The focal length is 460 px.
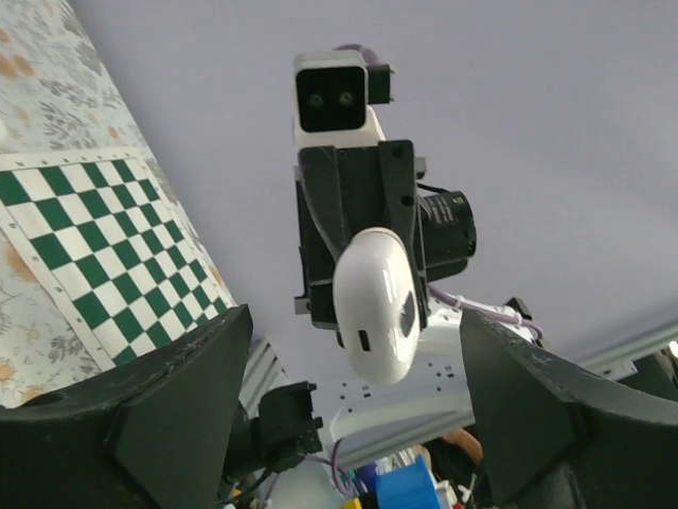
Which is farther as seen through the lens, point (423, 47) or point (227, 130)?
point (227, 130)

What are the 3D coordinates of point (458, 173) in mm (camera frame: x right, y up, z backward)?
(209, 141, -789)

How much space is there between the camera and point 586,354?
83.5 cm

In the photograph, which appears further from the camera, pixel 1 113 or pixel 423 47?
pixel 423 47

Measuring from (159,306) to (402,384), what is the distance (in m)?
0.34

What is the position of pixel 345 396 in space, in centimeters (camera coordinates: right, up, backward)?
(0.9, -17.0, -54.6)

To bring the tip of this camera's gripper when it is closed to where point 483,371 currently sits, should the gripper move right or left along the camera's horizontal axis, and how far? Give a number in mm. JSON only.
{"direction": "right", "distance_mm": 34}

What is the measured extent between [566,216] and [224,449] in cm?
79.9

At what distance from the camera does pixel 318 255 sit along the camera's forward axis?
25.6 centimetres

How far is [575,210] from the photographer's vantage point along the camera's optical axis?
2.563 ft

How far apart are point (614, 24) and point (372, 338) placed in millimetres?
814

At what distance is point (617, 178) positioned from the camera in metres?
0.76

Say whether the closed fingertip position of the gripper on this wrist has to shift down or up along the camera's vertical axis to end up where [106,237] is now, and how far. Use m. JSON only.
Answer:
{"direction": "up", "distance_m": 0.042}

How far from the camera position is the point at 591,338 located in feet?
2.72

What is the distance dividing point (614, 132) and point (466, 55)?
283mm

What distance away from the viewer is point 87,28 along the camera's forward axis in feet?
2.62

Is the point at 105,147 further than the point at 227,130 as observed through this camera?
No

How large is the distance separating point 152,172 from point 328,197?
0.62 metres

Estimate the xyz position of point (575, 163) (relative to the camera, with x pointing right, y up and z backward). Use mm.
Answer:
(408, 156, -765)

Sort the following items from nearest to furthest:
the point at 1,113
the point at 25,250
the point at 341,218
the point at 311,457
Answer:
the point at 341,218 → the point at 25,250 → the point at 1,113 → the point at 311,457

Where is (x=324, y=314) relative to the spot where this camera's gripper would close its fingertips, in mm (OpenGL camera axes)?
(-12, -12, -99)

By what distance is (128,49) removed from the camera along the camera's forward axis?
800 millimetres

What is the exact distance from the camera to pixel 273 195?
829 millimetres

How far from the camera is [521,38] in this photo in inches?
28.82

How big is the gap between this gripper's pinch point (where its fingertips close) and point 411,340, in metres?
0.03

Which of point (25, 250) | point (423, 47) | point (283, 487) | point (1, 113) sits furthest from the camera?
point (423, 47)

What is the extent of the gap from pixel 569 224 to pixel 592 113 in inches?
7.42
